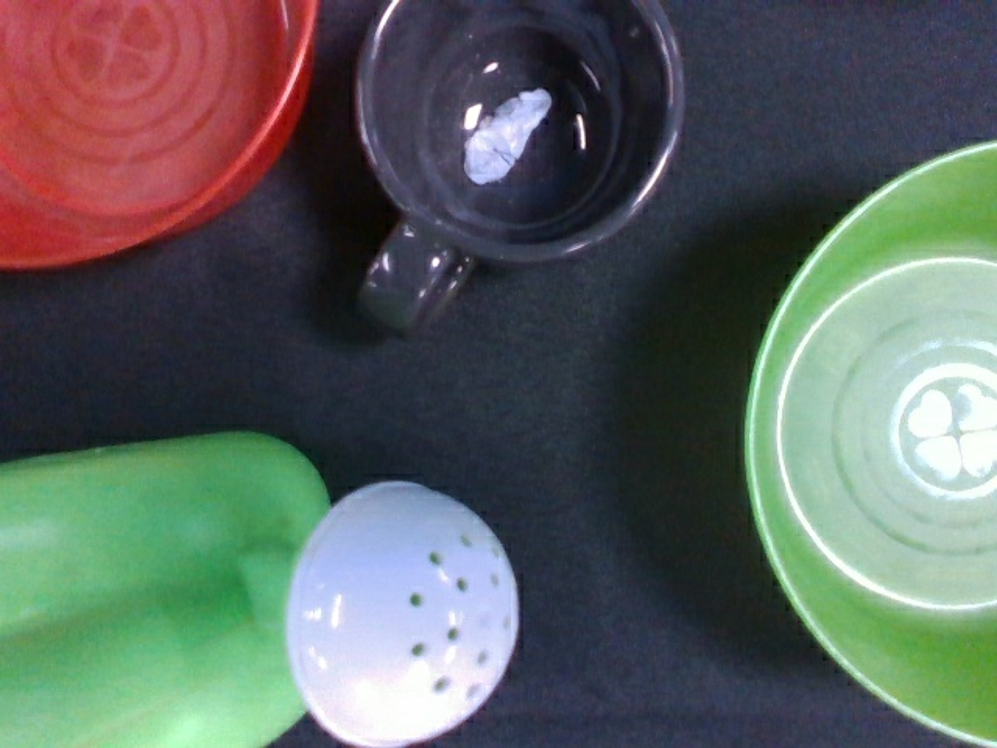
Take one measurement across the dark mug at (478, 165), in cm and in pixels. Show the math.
Real span ≈ 5.7 cm
Edges: (373, 165), (667, 165)
Span in pixels = 667 − 373 = 294 px
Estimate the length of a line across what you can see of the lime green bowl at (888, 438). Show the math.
Real span ≈ 9.5 cm
Edges: (870, 197), (870, 691)
Span in pixels = 691 − 197 = 494 px
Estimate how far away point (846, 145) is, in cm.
22.9
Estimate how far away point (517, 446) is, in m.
0.23
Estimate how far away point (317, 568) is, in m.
0.12
